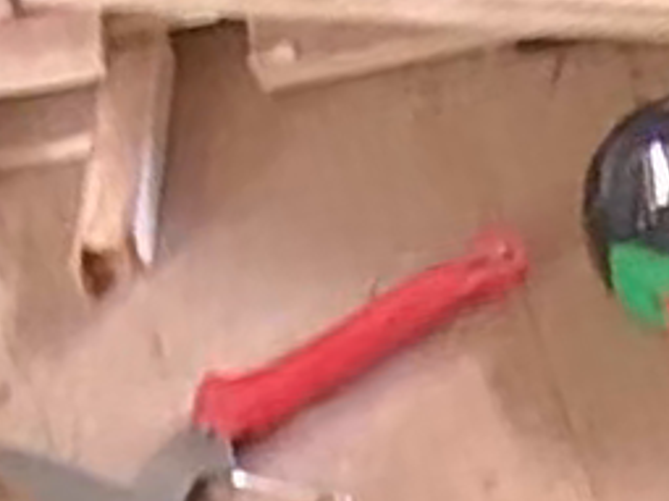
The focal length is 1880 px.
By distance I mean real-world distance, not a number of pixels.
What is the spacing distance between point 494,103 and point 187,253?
0.340ft

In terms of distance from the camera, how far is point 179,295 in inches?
21.45

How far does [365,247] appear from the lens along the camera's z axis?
21.45 inches

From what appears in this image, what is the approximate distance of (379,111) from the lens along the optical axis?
571 mm

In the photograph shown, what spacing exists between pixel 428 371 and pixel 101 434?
93mm

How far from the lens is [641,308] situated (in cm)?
51.2

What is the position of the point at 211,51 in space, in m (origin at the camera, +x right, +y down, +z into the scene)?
(-0.037, -0.060, 0.571)

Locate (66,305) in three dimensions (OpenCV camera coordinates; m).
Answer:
(-0.077, 0.016, 0.550)

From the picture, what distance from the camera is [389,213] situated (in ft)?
1.795

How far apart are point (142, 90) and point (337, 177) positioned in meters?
0.062

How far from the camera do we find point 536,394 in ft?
1.695

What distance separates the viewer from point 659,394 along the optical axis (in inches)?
20.15

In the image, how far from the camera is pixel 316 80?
567 mm

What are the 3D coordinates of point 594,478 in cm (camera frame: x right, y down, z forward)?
(7.0, 6.1, 50.0)

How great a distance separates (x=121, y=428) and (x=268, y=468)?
4.5 centimetres

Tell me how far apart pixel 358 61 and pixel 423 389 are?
10.7 centimetres

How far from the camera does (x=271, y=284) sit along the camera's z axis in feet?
1.788

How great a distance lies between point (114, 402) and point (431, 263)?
98 mm
